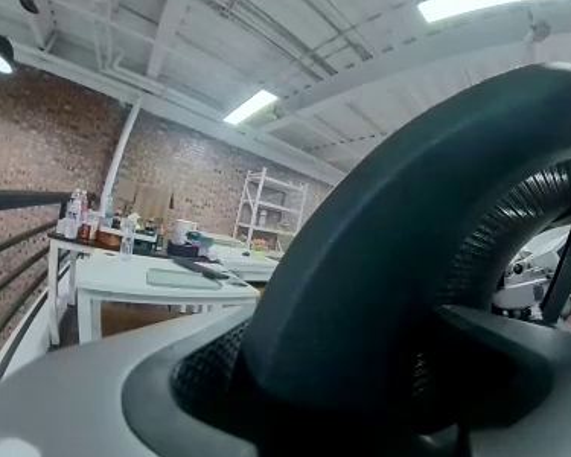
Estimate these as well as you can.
What's the extra depth of point column 382, row 79 beyond point column 445, row 121?
178 cm
In terms of depth, which comes first from the camera: point column 378, row 178 or point column 271, row 98?
Point column 378, row 178
Is point column 346, row 165 or is point column 513, row 142 the farther one from the camera?
Point column 346, row 165
Is point column 442, row 99 more than 120 cm from where the picture was taken? Answer yes or no.
Yes
